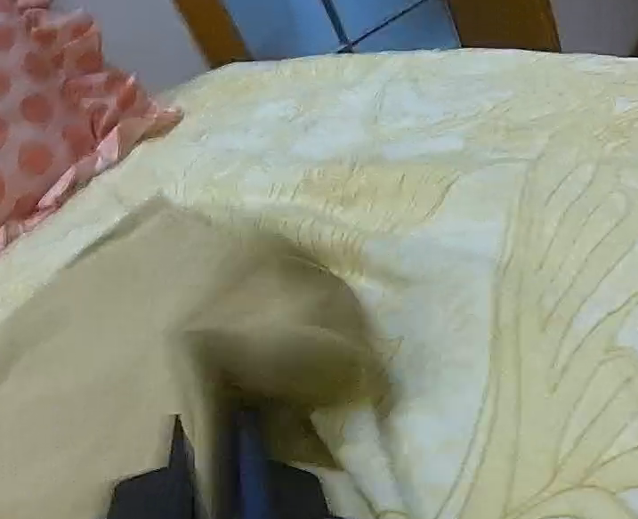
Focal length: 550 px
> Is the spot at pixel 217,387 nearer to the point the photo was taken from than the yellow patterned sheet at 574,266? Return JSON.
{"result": true}
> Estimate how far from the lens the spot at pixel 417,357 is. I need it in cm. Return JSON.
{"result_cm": 13.2}
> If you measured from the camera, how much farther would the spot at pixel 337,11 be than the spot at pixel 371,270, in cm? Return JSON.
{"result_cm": 102.3}
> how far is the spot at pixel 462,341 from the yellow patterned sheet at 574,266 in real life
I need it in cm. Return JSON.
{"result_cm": 3.8}
